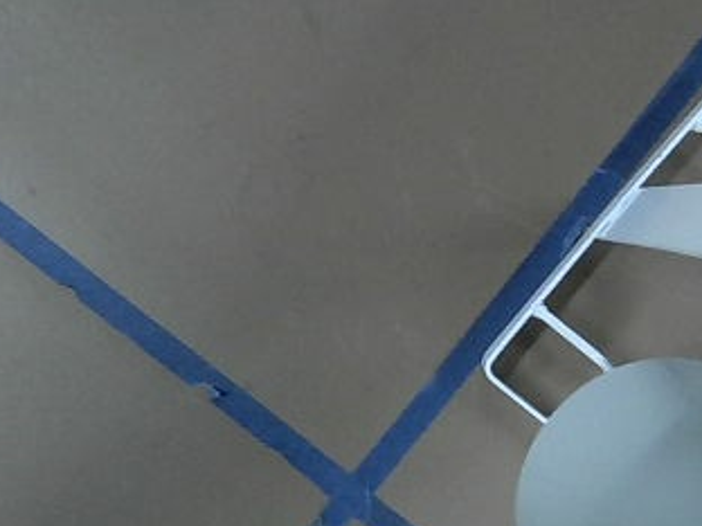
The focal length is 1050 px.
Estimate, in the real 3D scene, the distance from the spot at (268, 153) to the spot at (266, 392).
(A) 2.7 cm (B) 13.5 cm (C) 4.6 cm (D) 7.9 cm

(D)

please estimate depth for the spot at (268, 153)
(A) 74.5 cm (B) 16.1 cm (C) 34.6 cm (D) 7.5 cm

(C)

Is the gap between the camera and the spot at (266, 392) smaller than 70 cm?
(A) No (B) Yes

(B)

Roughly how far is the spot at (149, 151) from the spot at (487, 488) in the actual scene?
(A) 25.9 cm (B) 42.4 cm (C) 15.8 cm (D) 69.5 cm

(C)

